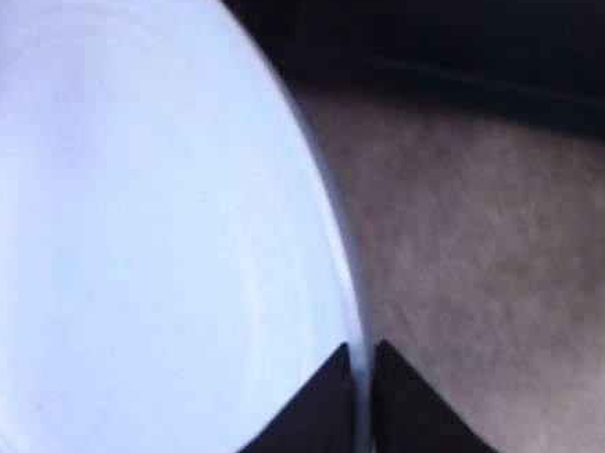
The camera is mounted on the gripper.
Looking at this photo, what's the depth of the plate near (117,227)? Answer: 0.162 m
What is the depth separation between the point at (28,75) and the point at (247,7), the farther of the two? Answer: 0.093 m
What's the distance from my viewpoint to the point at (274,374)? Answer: 0.143 m
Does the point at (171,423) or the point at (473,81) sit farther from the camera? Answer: the point at (473,81)
